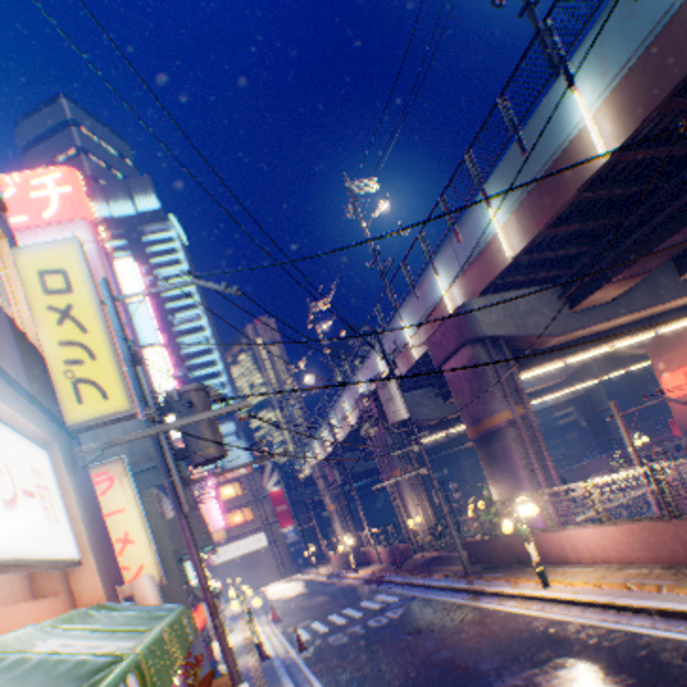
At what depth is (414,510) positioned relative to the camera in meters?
33.5

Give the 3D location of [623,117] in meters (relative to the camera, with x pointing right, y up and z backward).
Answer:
(6.42, 4.97, -14.14)

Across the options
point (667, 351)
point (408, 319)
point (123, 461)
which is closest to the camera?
point (123, 461)

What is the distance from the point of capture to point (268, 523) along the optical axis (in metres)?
63.4

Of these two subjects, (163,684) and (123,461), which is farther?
(123,461)

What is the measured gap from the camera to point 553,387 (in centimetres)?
3885

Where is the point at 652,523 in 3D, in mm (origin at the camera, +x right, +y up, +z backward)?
(6886, -4023, -12425)

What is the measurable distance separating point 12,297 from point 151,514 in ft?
40.3

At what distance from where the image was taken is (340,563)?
162 ft

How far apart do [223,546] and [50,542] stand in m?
60.6

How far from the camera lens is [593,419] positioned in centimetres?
6351

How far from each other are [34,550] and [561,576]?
45.4 feet

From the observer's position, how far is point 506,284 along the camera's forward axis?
21.7m

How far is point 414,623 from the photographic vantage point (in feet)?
55.8

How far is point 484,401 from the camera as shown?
21.9 m

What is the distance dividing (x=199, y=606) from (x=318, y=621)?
654 cm

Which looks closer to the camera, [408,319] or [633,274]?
[633,274]

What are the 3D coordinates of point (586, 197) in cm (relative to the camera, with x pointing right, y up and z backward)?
(664, 381, -1663)

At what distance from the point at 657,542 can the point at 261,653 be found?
13471mm

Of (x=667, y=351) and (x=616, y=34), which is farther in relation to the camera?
(x=667, y=351)

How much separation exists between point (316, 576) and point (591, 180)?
41.3m

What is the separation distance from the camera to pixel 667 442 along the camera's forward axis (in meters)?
30.6

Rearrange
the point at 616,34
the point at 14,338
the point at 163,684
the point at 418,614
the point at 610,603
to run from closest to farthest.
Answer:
the point at 163,684 < the point at 14,338 < the point at 610,603 < the point at 616,34 < the point at 418,614
